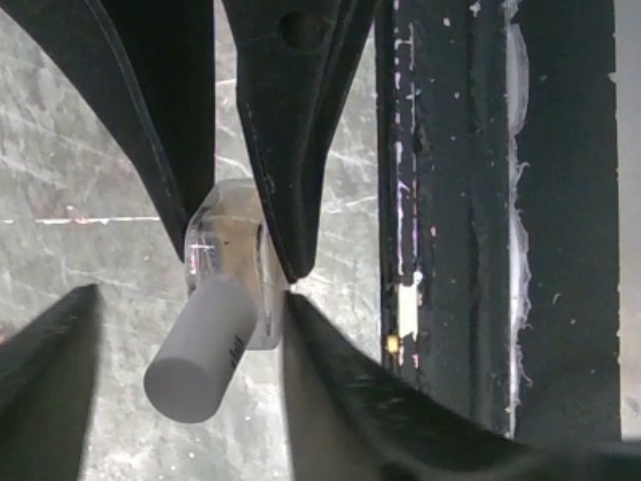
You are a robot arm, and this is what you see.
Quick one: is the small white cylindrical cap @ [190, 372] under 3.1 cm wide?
Yep
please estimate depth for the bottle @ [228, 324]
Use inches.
5.5 in
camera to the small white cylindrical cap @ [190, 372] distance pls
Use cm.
12.7 cm
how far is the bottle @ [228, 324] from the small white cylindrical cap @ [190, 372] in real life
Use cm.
1.6 cm
